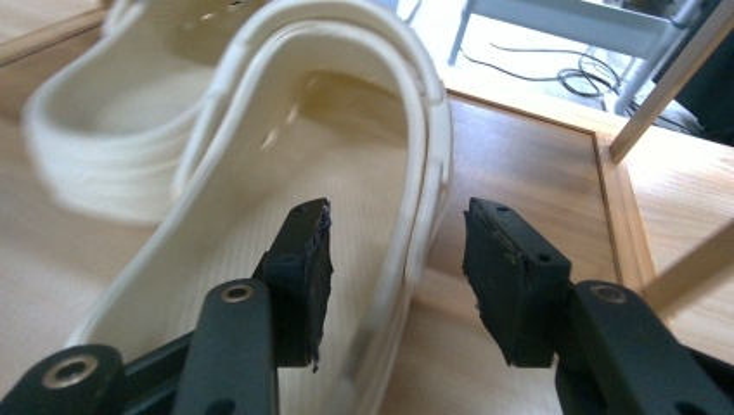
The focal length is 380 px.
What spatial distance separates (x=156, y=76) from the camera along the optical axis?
0.23m

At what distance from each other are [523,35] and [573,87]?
0.51 m

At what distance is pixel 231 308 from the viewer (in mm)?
63

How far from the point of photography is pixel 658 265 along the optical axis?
0.738 ft

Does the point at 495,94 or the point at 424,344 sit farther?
the point at 495,94

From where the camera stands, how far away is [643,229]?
232 mm

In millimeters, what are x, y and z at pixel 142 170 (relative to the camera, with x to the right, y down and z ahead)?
(-93, -15, 155)

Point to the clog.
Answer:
(286,173)

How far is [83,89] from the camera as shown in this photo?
18.3 centimetres

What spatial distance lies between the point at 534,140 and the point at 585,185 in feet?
0.17

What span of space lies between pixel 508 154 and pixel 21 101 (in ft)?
1.07

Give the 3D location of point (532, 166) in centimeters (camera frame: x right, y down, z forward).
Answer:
(11.8, -2.9, 26.6)

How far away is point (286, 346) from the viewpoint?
0.08 m

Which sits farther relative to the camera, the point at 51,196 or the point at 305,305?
the point at 51,196

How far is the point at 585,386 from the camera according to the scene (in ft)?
0.22

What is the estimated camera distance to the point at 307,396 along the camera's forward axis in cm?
14.0

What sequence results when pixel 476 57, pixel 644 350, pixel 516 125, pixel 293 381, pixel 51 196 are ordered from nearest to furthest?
pixel 644 350 < pixel 293 381 < pixel 51 196 < pixel 516 125 < pixel 476 57

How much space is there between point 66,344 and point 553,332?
17.5 centimetres
